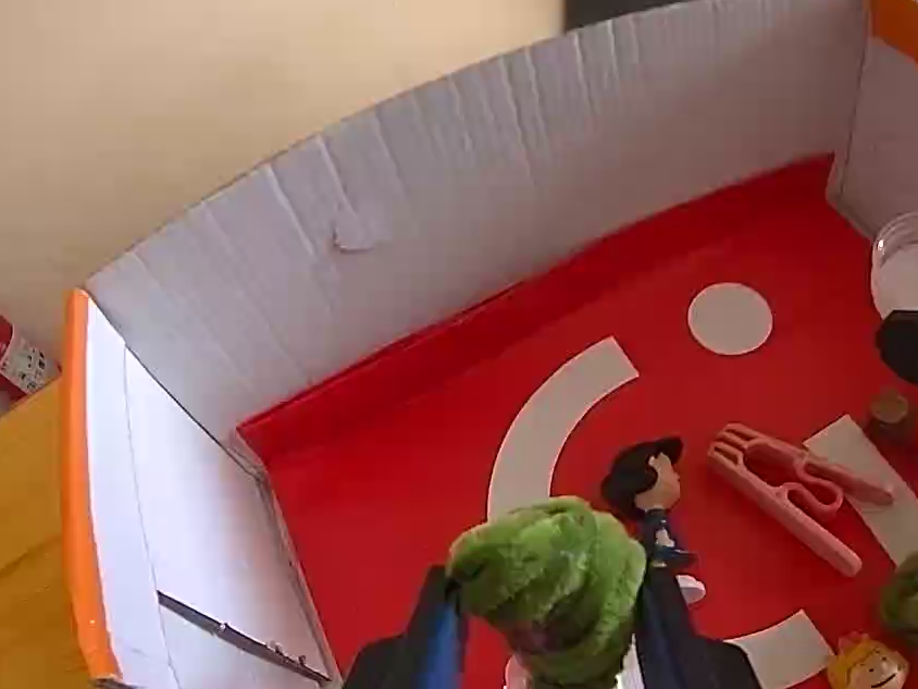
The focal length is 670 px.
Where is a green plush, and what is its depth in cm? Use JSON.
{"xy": [556, 600], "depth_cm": 9.8}
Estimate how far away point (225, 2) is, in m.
0.851
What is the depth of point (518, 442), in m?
0.225
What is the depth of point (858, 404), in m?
0.217
